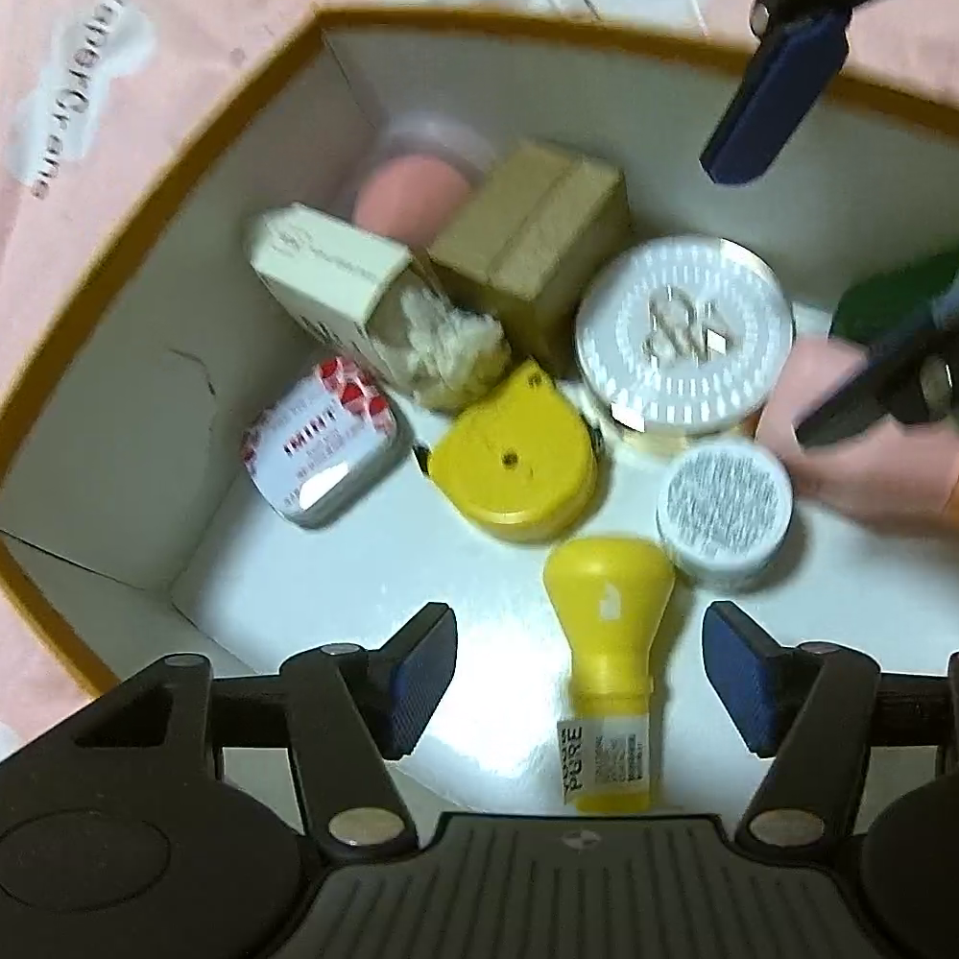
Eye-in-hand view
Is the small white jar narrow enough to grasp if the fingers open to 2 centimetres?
no

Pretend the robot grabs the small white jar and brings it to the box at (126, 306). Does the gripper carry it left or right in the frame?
left

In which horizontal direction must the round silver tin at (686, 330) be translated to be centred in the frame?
left

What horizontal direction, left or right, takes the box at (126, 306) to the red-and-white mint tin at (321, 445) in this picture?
right

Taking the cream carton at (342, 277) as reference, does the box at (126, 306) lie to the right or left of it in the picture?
left

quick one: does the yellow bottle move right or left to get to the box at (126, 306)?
left

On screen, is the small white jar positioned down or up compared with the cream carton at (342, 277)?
down

